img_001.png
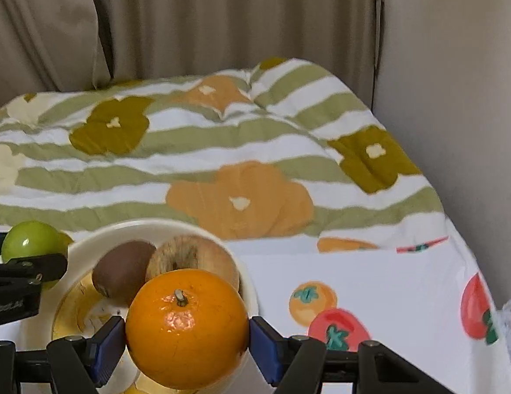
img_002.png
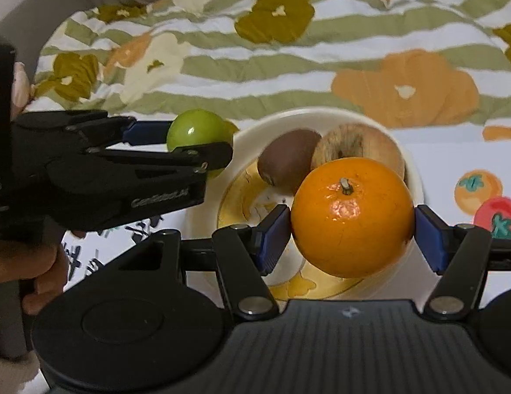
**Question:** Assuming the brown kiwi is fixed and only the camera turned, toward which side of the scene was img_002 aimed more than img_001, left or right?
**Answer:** left

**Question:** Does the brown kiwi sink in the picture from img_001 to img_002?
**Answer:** no

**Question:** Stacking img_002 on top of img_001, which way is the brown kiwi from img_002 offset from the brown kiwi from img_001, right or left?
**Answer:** right

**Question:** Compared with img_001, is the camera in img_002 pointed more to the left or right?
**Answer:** left

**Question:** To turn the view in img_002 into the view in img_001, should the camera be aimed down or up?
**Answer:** up

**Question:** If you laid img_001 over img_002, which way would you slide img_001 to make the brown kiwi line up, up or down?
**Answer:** up

